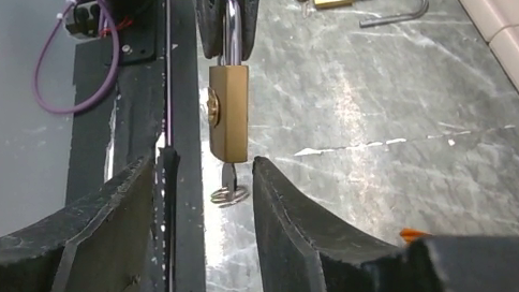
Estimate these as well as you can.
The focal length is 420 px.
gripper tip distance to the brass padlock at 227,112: 26 millimeters
